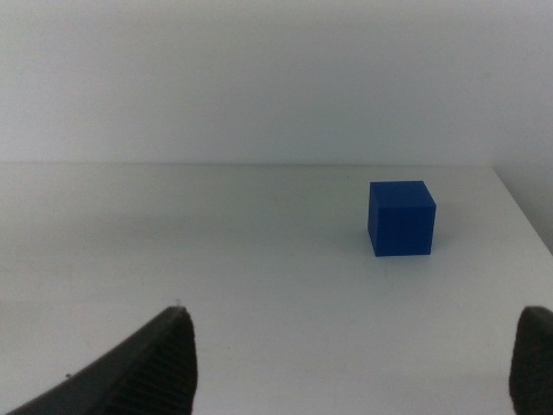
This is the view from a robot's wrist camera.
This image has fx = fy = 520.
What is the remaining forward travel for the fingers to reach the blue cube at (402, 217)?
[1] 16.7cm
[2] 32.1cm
2
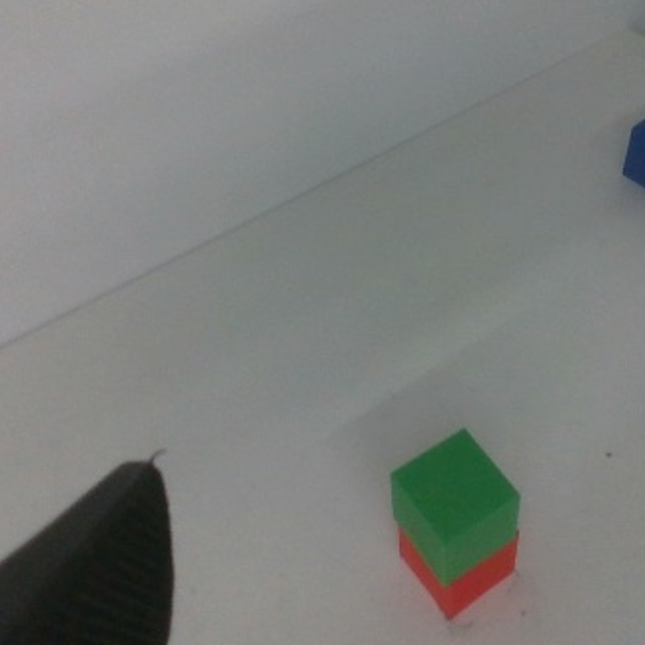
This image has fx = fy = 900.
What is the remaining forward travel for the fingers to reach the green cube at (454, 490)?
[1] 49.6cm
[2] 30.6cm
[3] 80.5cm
2
